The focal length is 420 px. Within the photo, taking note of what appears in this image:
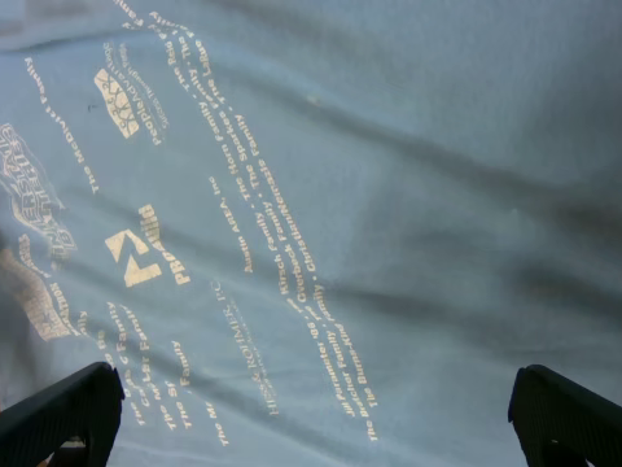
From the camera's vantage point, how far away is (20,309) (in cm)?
38.8

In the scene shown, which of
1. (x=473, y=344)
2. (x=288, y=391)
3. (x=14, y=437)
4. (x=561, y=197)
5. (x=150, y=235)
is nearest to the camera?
(x=14, y=437)

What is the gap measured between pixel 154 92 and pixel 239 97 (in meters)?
0.058

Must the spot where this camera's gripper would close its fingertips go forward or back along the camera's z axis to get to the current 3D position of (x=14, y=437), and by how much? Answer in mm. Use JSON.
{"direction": "back", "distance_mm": 31}

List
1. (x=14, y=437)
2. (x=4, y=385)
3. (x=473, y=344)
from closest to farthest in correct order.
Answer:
(x=14, y=437) < (x=473, y=344) < (x=4, y=385)

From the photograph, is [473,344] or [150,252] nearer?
[473,344]

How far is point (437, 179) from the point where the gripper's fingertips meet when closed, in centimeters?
10.4

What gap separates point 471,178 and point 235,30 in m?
0.125

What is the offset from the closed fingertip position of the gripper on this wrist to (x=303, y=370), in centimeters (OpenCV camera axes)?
(-0.5, 4.1, 13.8)

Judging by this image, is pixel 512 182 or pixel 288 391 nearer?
pixel 512 182

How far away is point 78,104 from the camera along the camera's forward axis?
26.3 centimetres

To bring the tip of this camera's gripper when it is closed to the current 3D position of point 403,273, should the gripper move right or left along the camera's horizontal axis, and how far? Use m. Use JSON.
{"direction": "right", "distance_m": 0.040}

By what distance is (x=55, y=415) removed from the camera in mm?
72

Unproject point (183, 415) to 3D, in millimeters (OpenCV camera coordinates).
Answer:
(-92, 132, 304)

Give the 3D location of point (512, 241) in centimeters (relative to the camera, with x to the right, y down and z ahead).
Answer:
(7.7, 0.3, 16.0)

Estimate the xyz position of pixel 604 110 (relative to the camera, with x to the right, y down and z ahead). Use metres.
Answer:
(0.096, -0.040, 0.134)

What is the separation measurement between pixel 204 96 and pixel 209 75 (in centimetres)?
1.1

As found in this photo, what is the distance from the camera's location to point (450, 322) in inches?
7.15

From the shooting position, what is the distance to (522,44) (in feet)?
0.460

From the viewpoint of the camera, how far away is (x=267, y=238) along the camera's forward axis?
0.219 meters

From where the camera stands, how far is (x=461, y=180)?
0.535ft

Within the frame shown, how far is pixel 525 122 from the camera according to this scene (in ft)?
0.481

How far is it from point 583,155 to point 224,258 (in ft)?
0.579

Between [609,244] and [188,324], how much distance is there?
23.0cm

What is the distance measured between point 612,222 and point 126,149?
0.808ft

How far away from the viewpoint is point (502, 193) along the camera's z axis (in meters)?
0.157
